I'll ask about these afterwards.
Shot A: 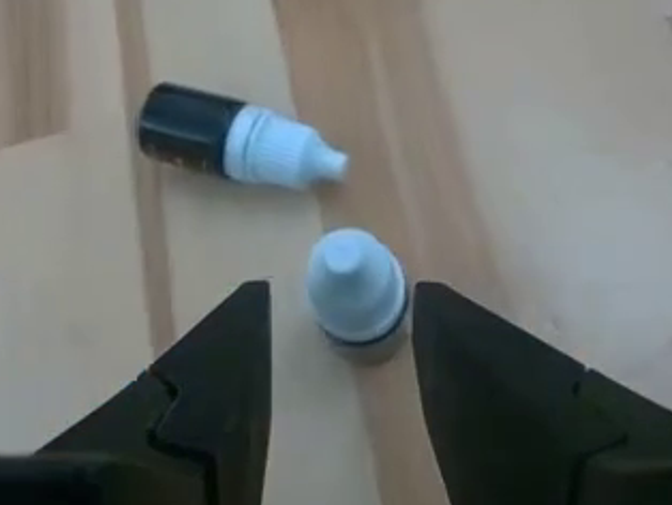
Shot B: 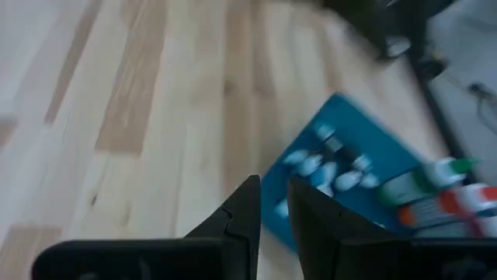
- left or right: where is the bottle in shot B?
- Right.
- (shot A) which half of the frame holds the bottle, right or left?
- Left.
